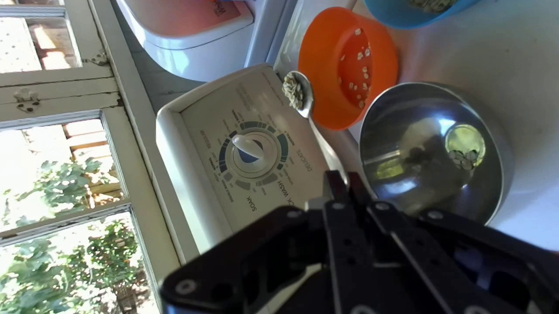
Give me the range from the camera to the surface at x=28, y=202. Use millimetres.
2698 mm.
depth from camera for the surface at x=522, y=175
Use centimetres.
24 cm.
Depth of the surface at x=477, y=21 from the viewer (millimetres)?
244 mm.
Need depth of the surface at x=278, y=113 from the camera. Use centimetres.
43 cm.
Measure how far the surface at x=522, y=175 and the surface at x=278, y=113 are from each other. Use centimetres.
27 cm.
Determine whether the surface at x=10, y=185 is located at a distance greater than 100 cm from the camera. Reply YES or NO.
YES.
